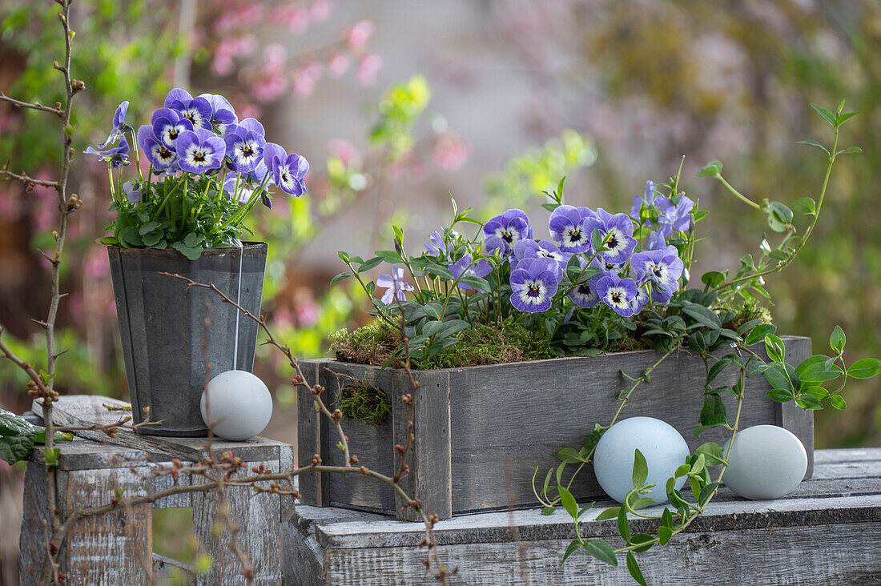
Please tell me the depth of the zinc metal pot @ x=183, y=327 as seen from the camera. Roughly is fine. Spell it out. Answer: thirty-three inches
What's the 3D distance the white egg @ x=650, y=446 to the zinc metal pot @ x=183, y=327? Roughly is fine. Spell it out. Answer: thirteen inches
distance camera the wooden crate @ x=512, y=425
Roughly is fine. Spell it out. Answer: thirty-four inches
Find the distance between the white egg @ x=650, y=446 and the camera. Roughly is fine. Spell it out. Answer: thirty-three inches
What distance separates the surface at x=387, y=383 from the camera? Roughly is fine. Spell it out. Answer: thirty-three inches
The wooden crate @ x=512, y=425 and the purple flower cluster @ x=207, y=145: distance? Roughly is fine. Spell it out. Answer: eleven inches
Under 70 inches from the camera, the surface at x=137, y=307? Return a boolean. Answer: true
